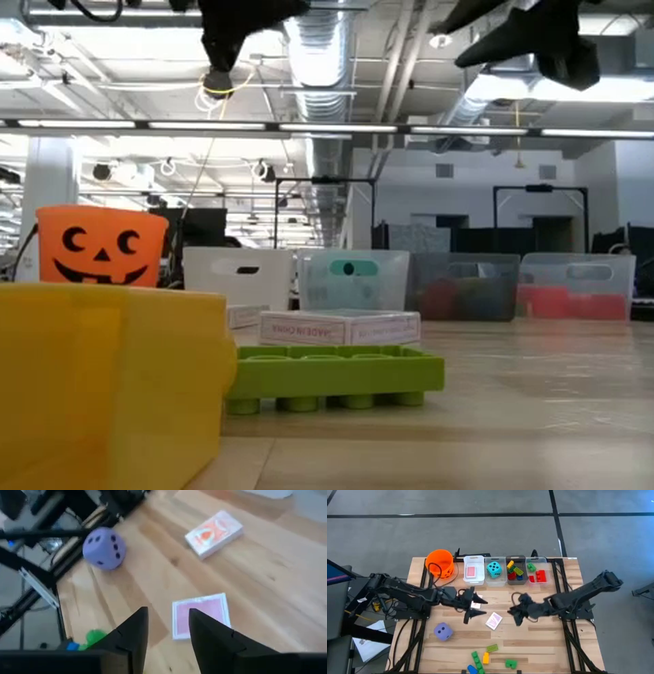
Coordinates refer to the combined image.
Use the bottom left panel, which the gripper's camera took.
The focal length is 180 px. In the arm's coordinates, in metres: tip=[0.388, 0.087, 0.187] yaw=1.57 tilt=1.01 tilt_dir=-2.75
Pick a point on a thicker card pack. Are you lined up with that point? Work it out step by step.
Thicker card pack: pixel (213, 533)
Going straight down, the gripper lands at: (230, 658)
Offset right in the picture: about 0.020 m (measured in the arm's xy plane; from this camera angle, the point appears left of the landing spot)
Offset up in the picture: about 0.222 m
Picture right, in the arm's axes = (cos(yaw), sin(yaw)) = (cos(1.57), sin(1.57)) = (0.001, 1.000)
Picture up, in the arm's axes = (-sin(yaw), cos(yaw)) = (-1.000, 0.001)
Move = offset right * picture right + offset up * picture up = 0.020 * (0.001, 1.000) + 0.222 * (-1.000, 0.001) = (-0.222, 0.020) m
Target = tip + move = (0.388, 0.087) + (-0.222, 0.020) = (0.166, 0.107) m
Distance to move = sqrt((-0.222)^2 + 0.020^2) = 0.223 m
Lined up (within 0.02 m)? 0.223 >= 0.02, so no
